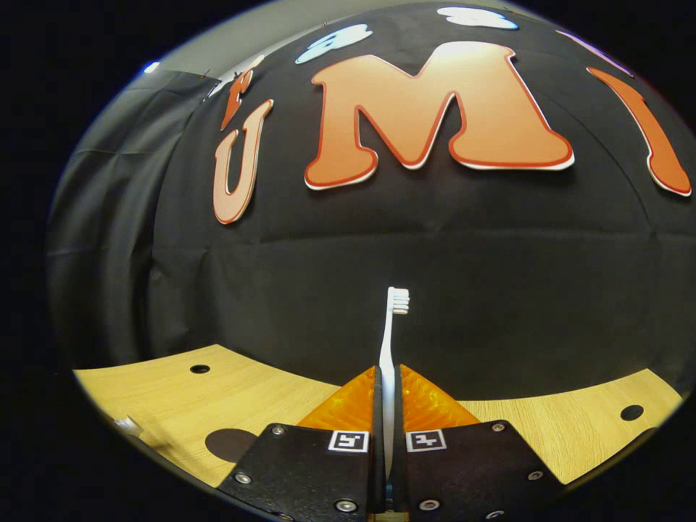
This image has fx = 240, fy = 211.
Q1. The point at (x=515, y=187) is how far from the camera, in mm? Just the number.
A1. 196

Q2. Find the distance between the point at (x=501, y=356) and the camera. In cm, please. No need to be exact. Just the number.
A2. 24

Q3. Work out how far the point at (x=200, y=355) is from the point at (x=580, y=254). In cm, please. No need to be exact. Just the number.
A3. 86

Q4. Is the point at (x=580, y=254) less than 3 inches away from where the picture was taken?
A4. No.

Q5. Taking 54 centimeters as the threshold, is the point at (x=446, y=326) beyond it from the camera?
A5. No.

